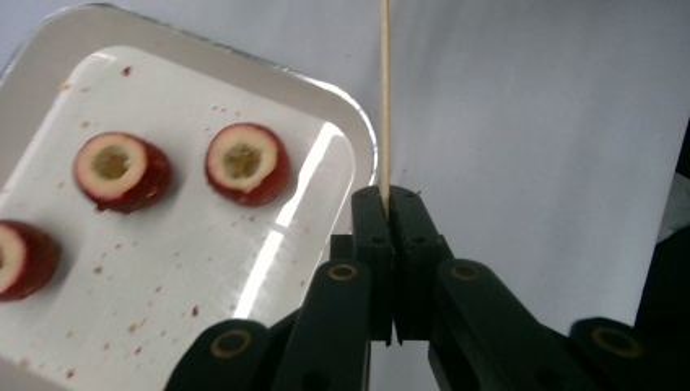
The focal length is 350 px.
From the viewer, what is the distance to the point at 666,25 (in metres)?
0.153

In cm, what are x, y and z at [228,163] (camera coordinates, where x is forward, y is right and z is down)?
(12.7, -4.2, -1.2)

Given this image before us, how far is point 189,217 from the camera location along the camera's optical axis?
14.1 centimetres

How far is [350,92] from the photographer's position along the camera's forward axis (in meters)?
0.153

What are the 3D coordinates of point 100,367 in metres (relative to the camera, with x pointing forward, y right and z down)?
(0.132, -0.093, 0.065)

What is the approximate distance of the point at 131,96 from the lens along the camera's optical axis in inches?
5.96

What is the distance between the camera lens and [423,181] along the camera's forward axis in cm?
14.5

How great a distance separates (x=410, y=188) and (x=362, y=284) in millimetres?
86

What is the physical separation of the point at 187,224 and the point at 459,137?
0.382 ft

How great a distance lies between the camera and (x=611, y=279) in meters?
0.136

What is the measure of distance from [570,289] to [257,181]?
125mm

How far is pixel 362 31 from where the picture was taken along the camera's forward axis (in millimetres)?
158

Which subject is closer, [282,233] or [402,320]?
[402,320]

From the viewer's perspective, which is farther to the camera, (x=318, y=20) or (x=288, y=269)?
(x=318, y=20)

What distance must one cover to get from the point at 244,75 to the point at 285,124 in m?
0.026

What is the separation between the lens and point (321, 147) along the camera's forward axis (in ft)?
0.477

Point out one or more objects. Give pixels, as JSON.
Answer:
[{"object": "thin pale wooden skewer", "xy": [384, 98]}]

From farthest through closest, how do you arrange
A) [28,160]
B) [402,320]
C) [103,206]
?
[28,160]
[103,206]
[402,320]
